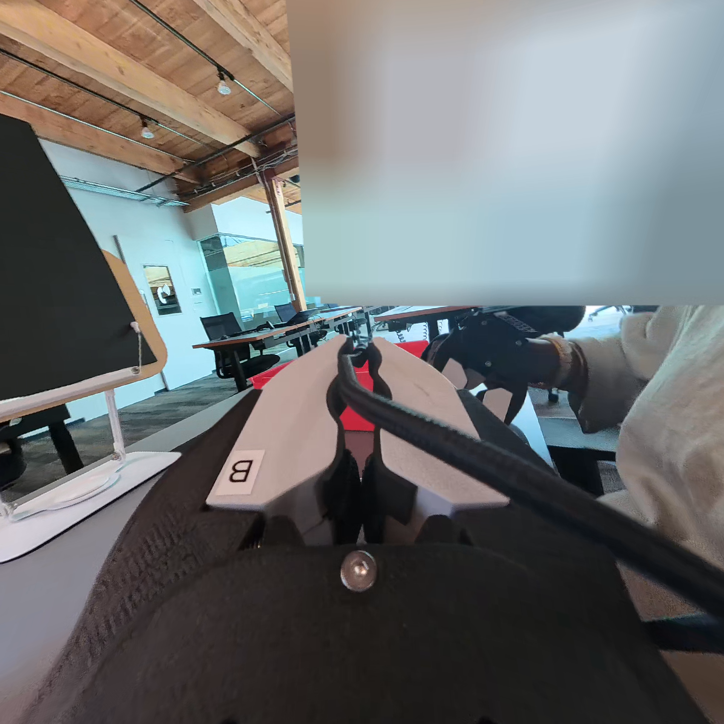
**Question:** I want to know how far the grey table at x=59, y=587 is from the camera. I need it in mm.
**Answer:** 282 mm.

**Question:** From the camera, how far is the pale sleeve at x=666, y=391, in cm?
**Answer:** 20.6 cm.

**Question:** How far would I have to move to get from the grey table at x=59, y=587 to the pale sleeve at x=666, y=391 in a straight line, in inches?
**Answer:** 20.8 in.

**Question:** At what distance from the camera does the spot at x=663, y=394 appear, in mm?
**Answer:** 208 mm.

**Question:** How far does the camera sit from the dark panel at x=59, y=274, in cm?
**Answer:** 45.5 cm.

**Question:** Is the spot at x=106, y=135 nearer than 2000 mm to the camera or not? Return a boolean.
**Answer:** False

